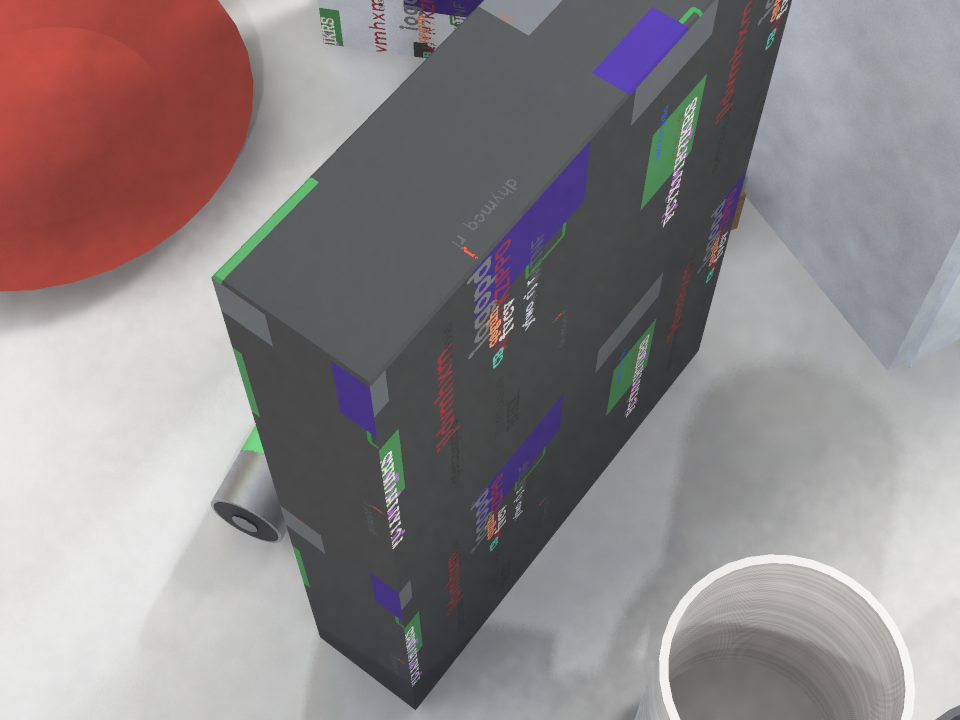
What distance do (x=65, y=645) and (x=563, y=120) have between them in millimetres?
343

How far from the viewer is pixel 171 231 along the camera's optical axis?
26.94 inches

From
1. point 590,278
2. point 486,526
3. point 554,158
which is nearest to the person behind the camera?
point 554,158

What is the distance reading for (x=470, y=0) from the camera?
0.710 m

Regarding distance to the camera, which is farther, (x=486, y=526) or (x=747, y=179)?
(x=747, y=179)

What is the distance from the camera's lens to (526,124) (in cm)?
38.6

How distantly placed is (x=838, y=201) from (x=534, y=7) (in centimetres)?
27.5

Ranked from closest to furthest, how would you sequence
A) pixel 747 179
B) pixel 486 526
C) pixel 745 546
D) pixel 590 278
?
1. pixel 590 278
2. pixel 486 526
3. pixel 745 546
4. pixel 747 179

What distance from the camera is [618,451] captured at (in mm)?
651

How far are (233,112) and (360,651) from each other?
0.276m

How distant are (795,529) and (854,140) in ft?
0.534

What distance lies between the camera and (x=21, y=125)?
2.396 feet

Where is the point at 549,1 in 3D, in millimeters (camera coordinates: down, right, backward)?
(-96, 19, -405)

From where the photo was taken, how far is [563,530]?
0.636 meters

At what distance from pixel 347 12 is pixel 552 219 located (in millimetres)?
373

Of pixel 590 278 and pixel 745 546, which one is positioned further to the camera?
pixel 745 546

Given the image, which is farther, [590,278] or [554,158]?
[590,278]

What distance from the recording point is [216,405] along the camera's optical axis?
2.178ft

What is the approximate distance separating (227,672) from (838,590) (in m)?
0.247

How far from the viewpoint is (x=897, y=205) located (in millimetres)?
601

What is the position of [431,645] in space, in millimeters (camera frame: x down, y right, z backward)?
(105, -18, -558)

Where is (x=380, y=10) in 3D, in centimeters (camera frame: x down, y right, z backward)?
(-16.8, -4.8, -72.8)

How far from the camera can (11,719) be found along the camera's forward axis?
599 mm
